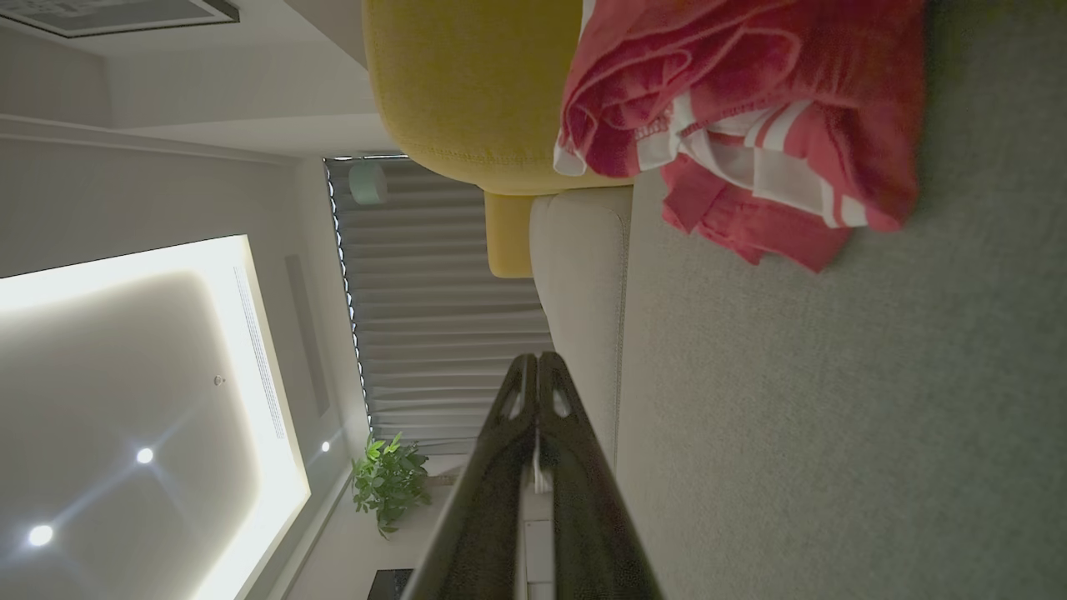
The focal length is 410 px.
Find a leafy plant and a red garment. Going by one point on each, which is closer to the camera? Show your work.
Leafy plant: pixel (388, 482), depth: about 360.6 cm
Red garment: pixel (749, 126), depth: about 15.7 cm
Depths: 15.7 < 360.6
Closer: red garment
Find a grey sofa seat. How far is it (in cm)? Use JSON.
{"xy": [834, 417], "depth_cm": 15.0}
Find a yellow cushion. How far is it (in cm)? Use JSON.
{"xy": [467, 82], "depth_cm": 47.4}
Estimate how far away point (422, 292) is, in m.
3.981
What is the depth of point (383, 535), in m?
3.517
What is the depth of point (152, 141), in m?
1.989
